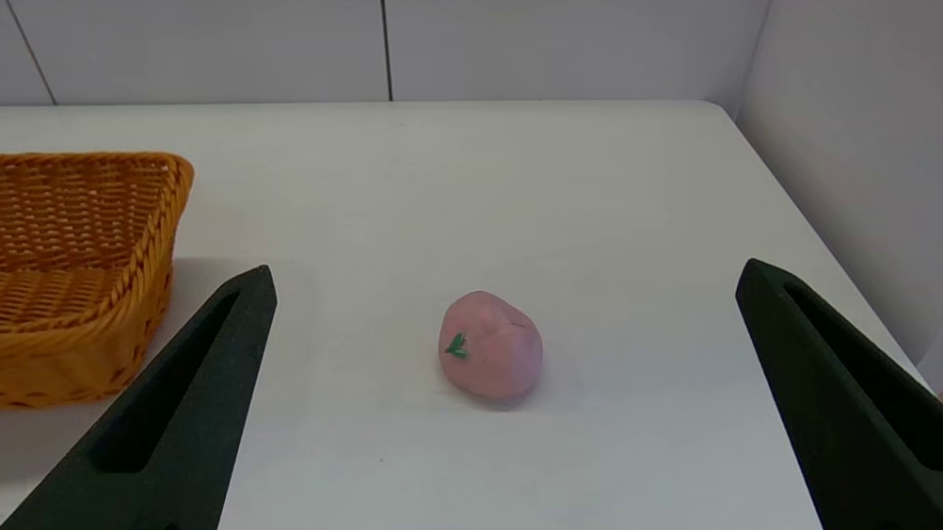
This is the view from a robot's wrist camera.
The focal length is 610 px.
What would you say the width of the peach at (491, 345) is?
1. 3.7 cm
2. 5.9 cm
2. 5.9 cm
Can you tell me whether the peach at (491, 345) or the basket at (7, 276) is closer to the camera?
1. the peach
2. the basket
1. the peach
